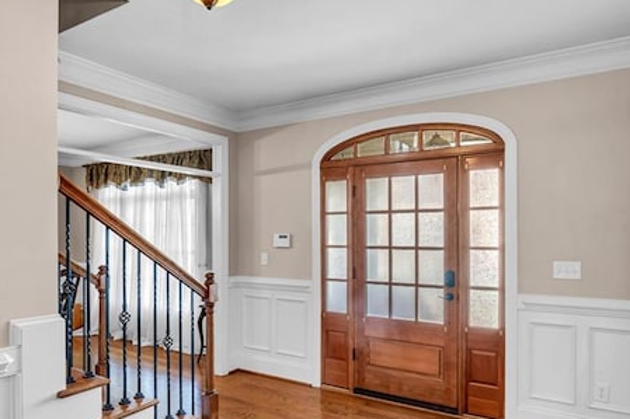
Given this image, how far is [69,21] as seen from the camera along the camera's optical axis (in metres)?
2.72

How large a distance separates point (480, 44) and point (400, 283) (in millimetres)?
1932

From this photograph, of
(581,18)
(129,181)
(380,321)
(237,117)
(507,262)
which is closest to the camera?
(581,18)

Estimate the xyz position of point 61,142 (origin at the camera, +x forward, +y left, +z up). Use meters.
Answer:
(6.00, 3.41, 0.88)

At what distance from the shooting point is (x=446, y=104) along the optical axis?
3.40m

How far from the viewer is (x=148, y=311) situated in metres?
5.65

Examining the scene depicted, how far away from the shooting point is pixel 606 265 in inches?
106

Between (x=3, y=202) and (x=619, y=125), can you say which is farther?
(x=619, y=125)

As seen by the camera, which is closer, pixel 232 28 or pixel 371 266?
pixel 232 28

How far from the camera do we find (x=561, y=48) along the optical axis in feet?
9.32

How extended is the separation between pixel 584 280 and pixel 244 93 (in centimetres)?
316

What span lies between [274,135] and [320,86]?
2.89ft

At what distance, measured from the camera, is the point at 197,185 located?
206 inches

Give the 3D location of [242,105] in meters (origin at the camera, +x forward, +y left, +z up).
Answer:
(4.31, 0.71, 1.02)

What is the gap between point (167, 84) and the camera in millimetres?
3764

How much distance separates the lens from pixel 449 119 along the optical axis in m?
3.37

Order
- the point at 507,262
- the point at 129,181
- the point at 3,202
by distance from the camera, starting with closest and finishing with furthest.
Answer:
the point at 3,202 → the point at 507,262 → the point at 129,181

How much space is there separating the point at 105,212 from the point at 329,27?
1.68 meters

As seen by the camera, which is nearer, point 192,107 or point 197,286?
point 197,286

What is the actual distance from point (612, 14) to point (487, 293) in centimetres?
197

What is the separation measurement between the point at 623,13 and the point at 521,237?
4.92 ft

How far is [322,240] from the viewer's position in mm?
3980

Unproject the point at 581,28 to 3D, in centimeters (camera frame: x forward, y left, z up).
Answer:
(258, -167, 112)
